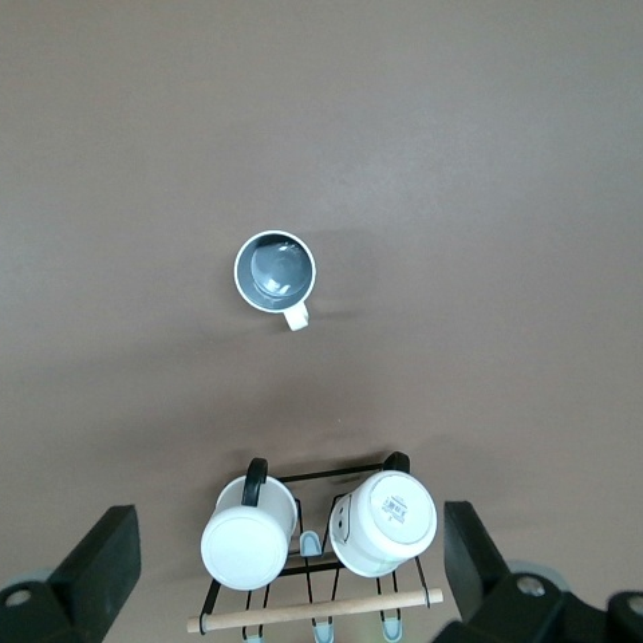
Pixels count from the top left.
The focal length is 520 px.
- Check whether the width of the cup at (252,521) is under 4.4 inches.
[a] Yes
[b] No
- a
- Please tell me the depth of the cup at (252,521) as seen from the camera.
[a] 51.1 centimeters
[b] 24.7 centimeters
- a
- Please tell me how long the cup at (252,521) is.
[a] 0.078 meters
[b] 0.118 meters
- b
